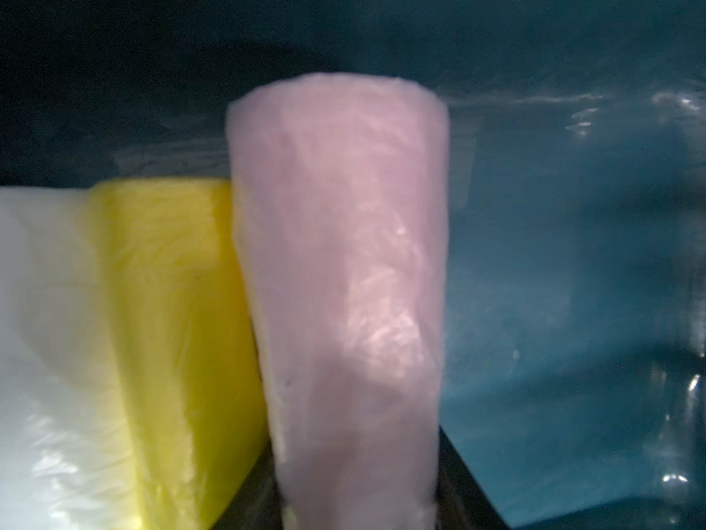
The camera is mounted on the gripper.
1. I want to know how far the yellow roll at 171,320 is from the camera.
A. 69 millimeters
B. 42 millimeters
A.
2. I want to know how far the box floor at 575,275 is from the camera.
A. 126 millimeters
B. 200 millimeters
A.
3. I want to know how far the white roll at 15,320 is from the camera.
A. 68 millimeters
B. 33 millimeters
A.
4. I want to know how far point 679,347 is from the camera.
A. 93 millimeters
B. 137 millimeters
B.
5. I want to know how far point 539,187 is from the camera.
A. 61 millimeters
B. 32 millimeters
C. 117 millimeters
C.
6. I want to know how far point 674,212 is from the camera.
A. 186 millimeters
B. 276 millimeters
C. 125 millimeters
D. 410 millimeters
C.
